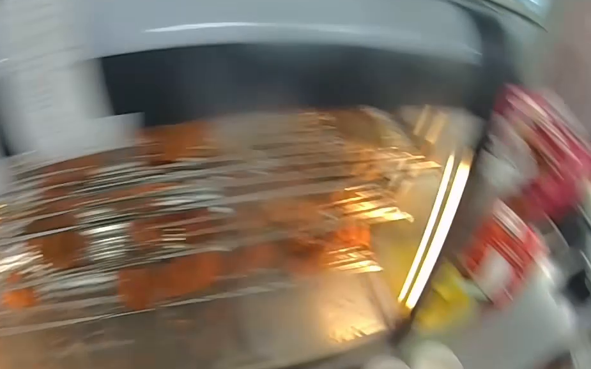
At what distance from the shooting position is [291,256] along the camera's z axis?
625 millimetres

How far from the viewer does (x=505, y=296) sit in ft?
2.957

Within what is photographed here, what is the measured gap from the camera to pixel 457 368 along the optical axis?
0.692 metres

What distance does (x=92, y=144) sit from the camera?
9.22 inches

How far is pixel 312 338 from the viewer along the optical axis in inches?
24.58

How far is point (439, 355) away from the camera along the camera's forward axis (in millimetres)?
719

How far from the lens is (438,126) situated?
1.728 feet

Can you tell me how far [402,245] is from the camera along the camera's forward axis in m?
0.710

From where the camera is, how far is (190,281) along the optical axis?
543 mm
